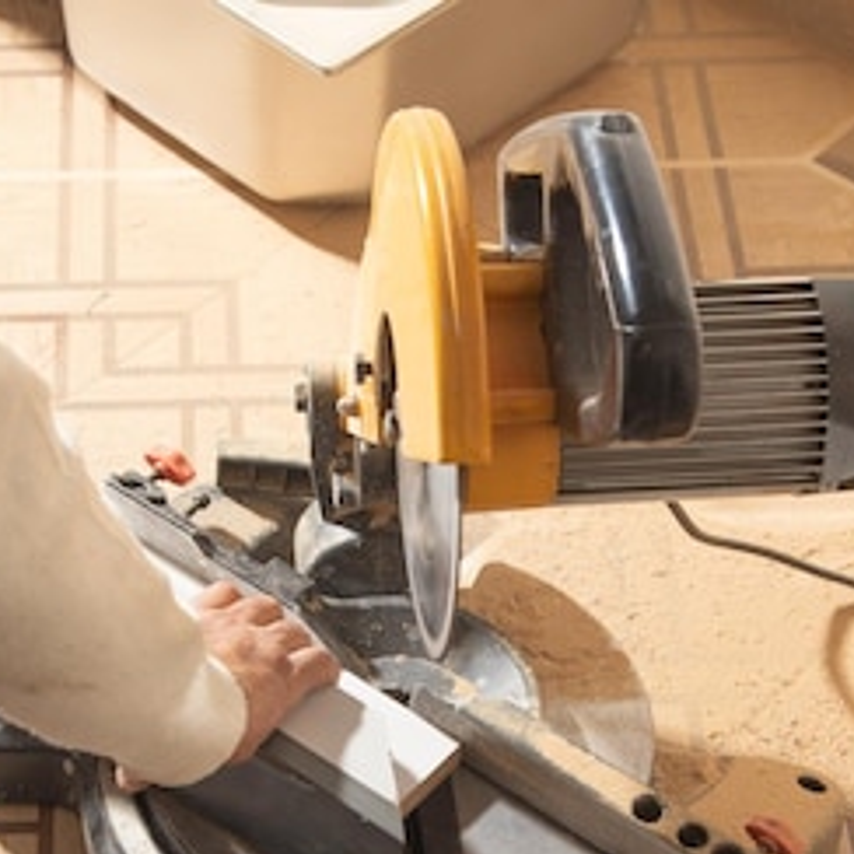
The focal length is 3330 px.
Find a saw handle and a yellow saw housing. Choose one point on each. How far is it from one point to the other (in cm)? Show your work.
Saw handle: at (603, 278), depth ≈ 163.2 cm
Yellow saw housing: at (449, 330), depth ≈ 164.7 cm
Gap in the image plane ≈ 7.9 cm
Depth gap = 164.7 - 163.2 = 1.5 cm
Straight-line distance = √(gap in the image plane² + depth gap²) = √(7.9² + 1.5²) = 8.0 cm
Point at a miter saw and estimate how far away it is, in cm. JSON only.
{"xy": [509, 792], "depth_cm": 195.0}
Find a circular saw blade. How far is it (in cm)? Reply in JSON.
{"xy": [432, 547], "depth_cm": 182.2}
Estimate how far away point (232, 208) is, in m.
2.405
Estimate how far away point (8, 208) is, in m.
2.402
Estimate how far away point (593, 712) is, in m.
2.069
